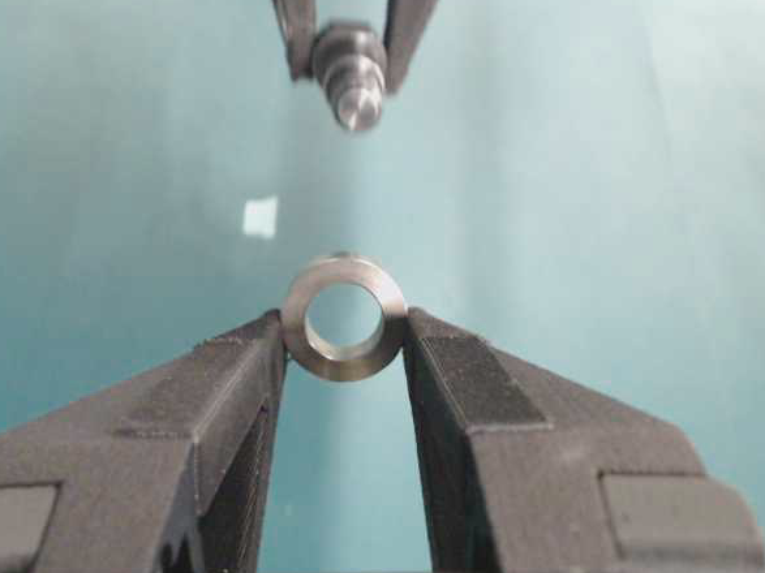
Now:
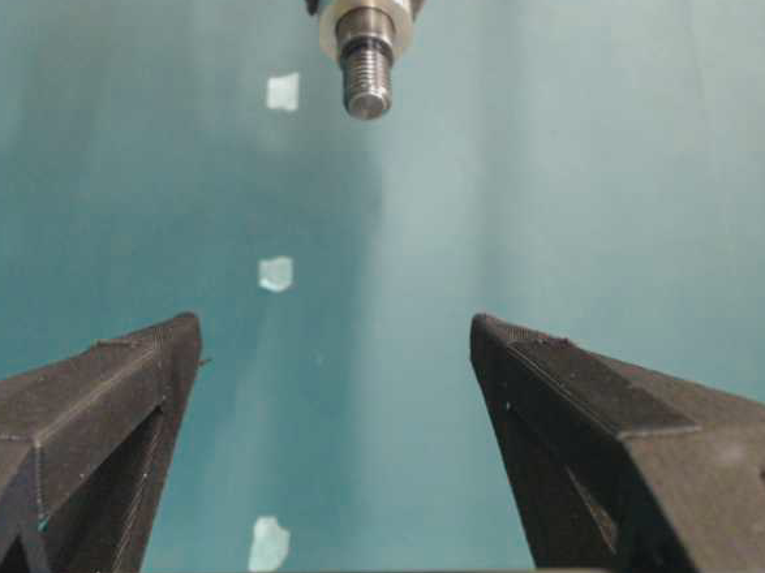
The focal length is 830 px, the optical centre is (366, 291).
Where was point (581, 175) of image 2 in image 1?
[566, 282]
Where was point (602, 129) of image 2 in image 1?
[586, 237]
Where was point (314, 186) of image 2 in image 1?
[285, 284]
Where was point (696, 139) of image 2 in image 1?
[682, 251]
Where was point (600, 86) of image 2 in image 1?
[582, 194]
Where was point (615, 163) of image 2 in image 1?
[601, 271]
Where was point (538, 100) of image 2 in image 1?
[520, 205]
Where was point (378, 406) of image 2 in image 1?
[348, 527]
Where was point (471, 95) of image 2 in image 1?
[451, 197]
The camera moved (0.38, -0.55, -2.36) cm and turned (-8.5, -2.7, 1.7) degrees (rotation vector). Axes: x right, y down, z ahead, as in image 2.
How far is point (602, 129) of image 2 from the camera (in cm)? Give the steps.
Match in image 1: (586, 237)
Lens distortion: small
Without the rotation = (586, 237) rotated by (8.5, 2.7, -1.7) degrees = (630, 102)
Parallax in x = 630 − 602 = 28 px
Pixels from centre = 630 − 366 = 264 px
Depth = (focal length × move right − pixels from centre × move ahead) ÷ parallax = (830 × 0.38 − 264 × (-2.36)) ÷ 28 = (315.4 − (-623.04)) ÷ 28 = 938.44 ÷ 28 = 33.5 cm
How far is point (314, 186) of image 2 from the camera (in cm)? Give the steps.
Match in image 1: (285, 284)
Lens distortion: small
Without the rotation = (285, 284) rotated by (8.5, 2.7, -1.7) degrees = (322, 162)
Parallax in y = 162 − 186 = -24 px
Pixels from centre = 162 − 291 = -129 px
Depth = (focal length × move down − pixels from centre × move ahead) ÷ parallax = (830 × (-0.55) − (-129) × (-2.36)) ÷ (-24) = (-456.5 − 304.44) ÷ (-24) = -760.94 ÷ (-24) = 31.7 cm
